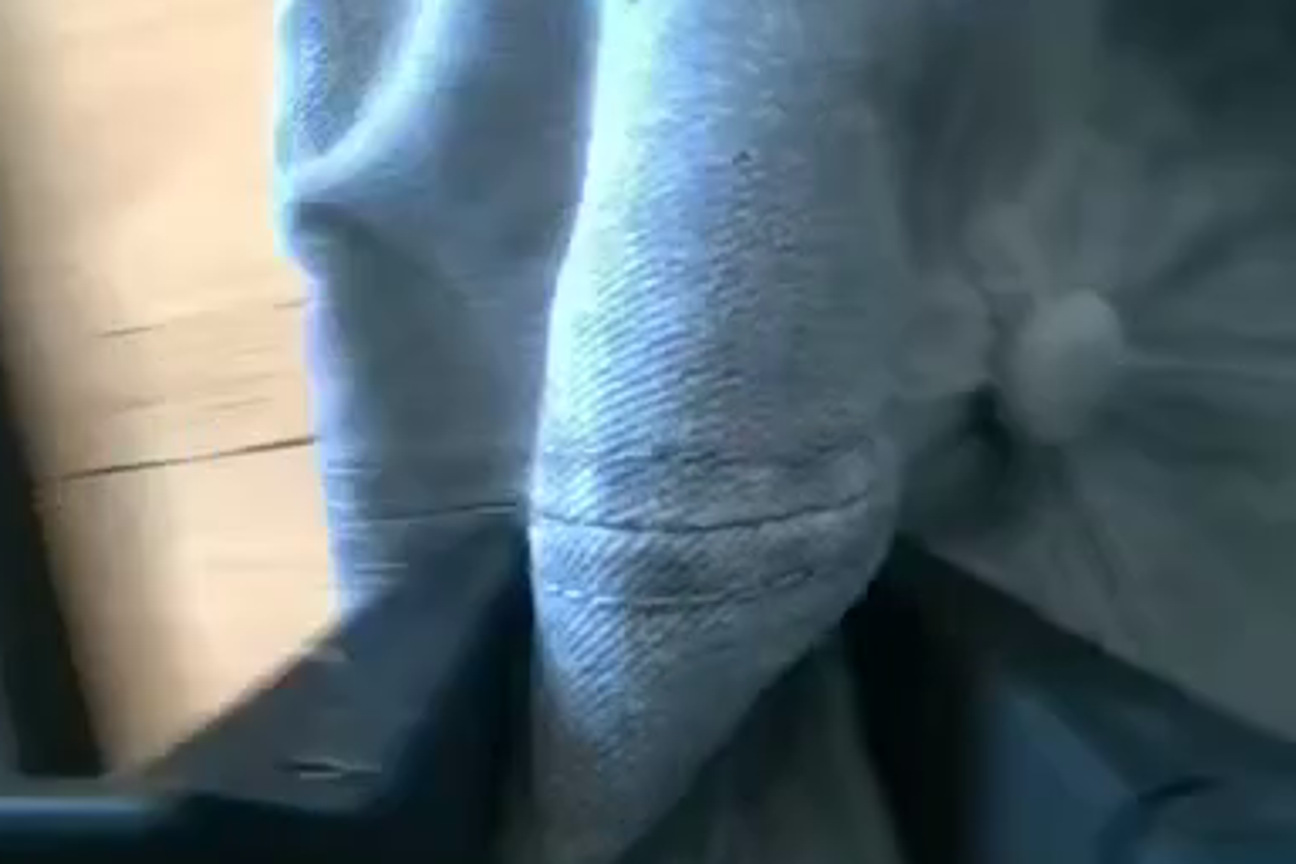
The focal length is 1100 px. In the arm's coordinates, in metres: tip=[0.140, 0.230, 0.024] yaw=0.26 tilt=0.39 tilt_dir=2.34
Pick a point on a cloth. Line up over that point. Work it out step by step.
Cloth: at (683, 683)
Where the gripper would land: (706, 580)
Error right in the image ~ 0.001 m
Error up in the image ~ -0.002 m
Image right, in the arm's axes = (cos(yaw), sin(yaw)) = (cos(0.26), sin(0.26)) = (0.966, 0.257)
Image up, in the arm's axes = (-sin(yaw), cos(yaw)) = (-0.257, 0.966)
Move = error right * image right + error up * image up = 0.001 * (0.966, 0.257) + (-0.002) * (-0.257, 0.966) = (0.001, -0.002) m
Target = tip + move = (0.140, 0.230) + (0.001, -0.002) = (0.141, 0.228) m
Length of the move = sqrt(0.001**2 + (-0.002)**2) = 0.002 m
Lined up to begin with (within 0.02 m)? 0.002 < 0.02, so yes
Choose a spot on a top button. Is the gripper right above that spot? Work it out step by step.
Top button: at (1054, 359)
Where the gripper would land: (706, 580)
Error right in the image ~ 0.036 m
Error up in the image ~ 0.022 m
Image right, in the arm's axes = (cos(yaw), sin(yaw)) = (cos(0.26), sin(0.26)) = (0.966, 0.257)
Image up, in the arm's axes = (-sin(yaw), cos(yaw)) = (-0.257, 0.966)
Move = error right * image right + error up * image up = 0.036 * (0.966, 0.257) + 0.022 * (-0.257, 0.966) = (0.029, 0.031) m
Target = tip + move = (0.140, 0.230) + (0.029, 0.031) = (0.169, 0.261) m
Length of the move = sqrt(0.029**2 + 0.031**2) = 0.042 m
Lined up (within 0.02 m)? 0.042 >= 0.02, so no
